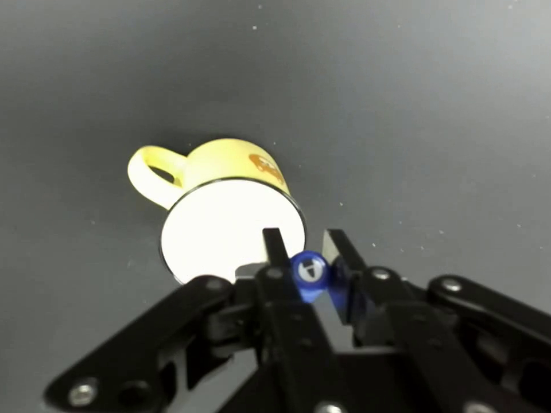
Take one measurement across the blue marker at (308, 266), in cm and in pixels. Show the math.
True size: about 1.6 cm
Endpoints: (301, 251), (321, 293)
Size in the image = sqrt((321 - 301)^2 + (293 - 251)^2) = 47 px
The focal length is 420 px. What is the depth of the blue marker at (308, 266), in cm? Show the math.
Depth = focal length * true size / size in the image = 420 * 1.6 / 47 = 14.3 cm
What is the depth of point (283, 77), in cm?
30.3
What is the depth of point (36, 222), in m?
0.354
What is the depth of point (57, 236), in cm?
36.1
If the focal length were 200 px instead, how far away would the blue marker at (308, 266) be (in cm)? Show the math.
Depth = focal length * true size / size in the image = 200 * 1.6 / 47 = 6.8 cm
